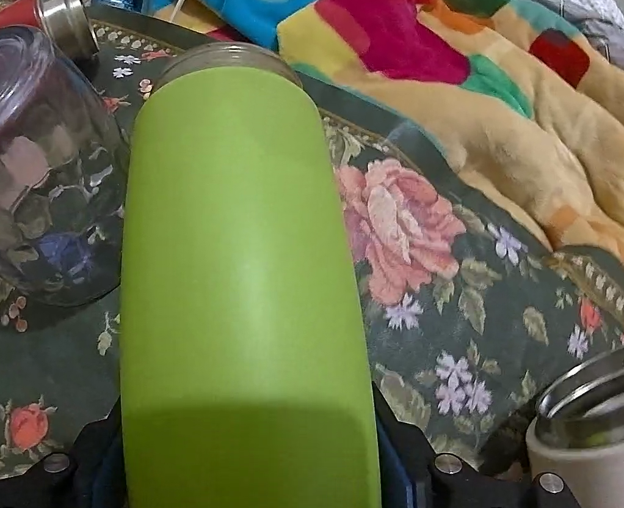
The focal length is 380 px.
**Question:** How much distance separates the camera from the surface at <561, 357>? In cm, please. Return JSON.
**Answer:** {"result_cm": 14.3}

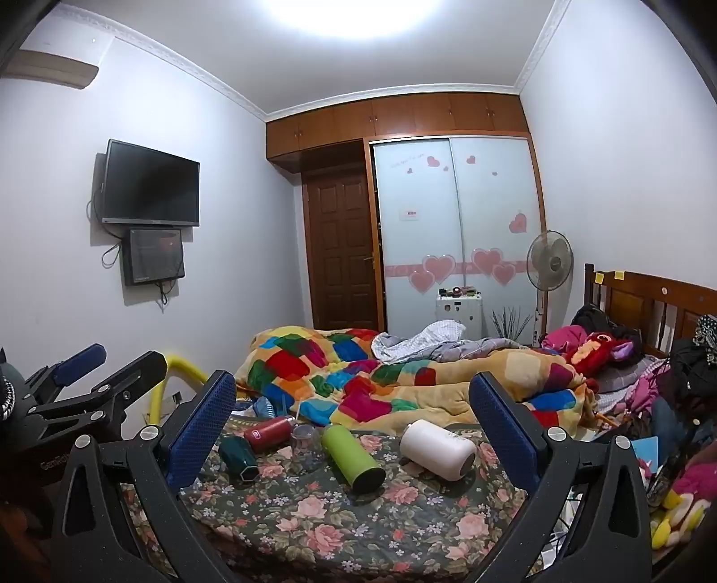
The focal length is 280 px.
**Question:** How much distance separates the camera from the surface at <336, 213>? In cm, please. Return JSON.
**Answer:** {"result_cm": 310.6}

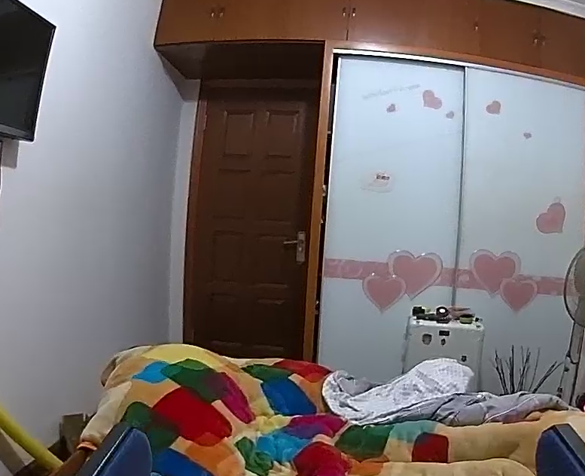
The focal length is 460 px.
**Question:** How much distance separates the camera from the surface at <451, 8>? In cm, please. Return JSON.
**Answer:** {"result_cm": 235.1}

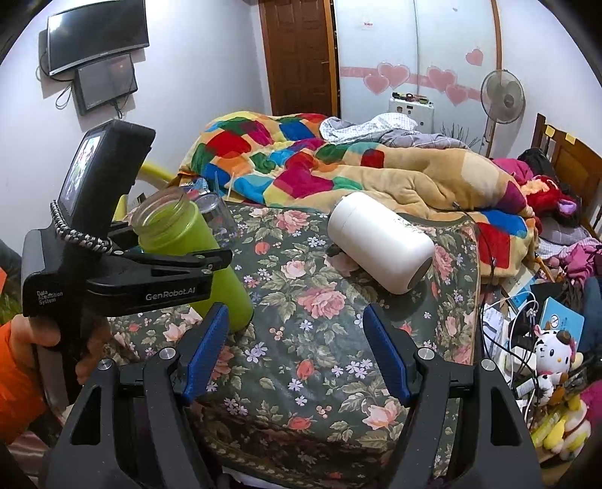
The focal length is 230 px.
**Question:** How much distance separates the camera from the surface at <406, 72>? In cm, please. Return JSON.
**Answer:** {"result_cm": 139.0}

